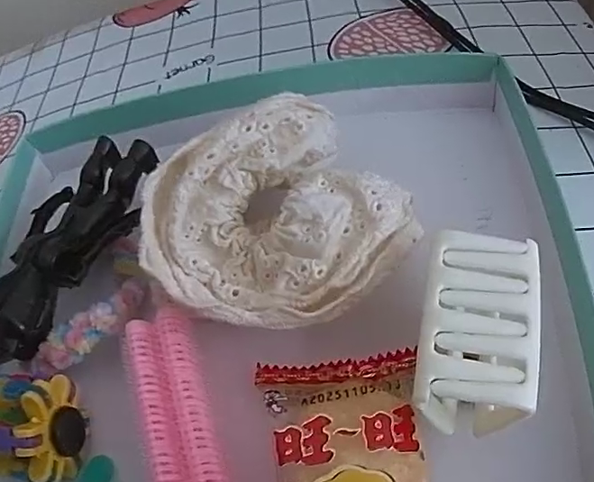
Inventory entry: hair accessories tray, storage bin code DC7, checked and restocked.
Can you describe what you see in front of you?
I see a shallow teal-rimmed box on a grid-patterned cloth with fruit pictures, holding a cream scrunchie, a white claw clip, pink hair rollers, a black object, a yellow flower hair accessory and a snack packet.

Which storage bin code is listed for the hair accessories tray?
The storage bin code listed is DC7.

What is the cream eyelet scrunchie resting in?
The scrunchie is in a shallow box with a teal rim.

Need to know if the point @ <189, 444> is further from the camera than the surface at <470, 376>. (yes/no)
Yes.

